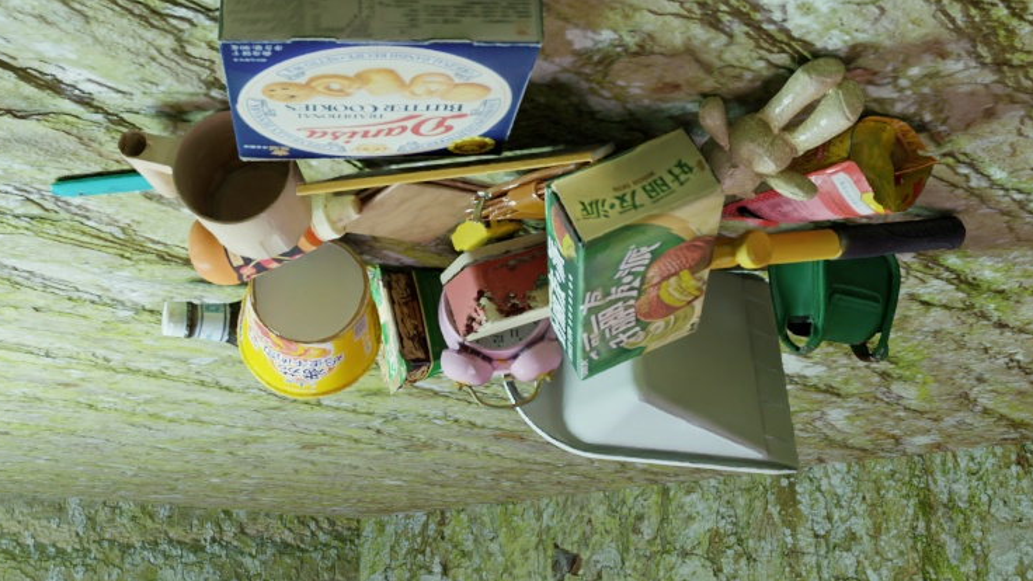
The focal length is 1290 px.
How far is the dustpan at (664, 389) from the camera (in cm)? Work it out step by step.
Endpoints: (515, 410), (790, 408)
Real span ≈ 27.1 cm
Span in pixels = sqrt((790 - 515)^2 + (410 - 408)^2) = 275 px
Depth = focal length * real span / span in pixels = 1290 * 27.1 / 275 = 127.1 cm
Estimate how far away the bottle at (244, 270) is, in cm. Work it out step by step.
Endpoints: (188, 252), (358, 215)
Real span ≈ 14.4 cm
Span in pixels = sqrt((358 - 188)^2 + (252 - 215)^2) = 174 px
Depth = focal length * real span / span in pixels = 1290 * 14.4 / 174 = 106.8 cm
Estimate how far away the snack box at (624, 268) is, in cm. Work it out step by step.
Endpoints: (683, 131), (578, 377)
Real span ≈ 20.7 cm
Span in pixels = sqrt((683 - 578)^2 + (377 - 131)^2) = 267 px
Depth = focal length * real span / span in pixels = 1290 * 20.7 / 267 = 100.0 cm
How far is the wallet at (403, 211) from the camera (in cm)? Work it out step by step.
Endpoints: (348, 221), (466, 214)
Real span ≈ 10.0 cm
Span in pixels = sqrt((466 - 348)^2 + (221 - 214)^2) = 118 px
Depth = focal length * real span / span in pixels = 1290 * 10.0 / 118 = 109.3 cm
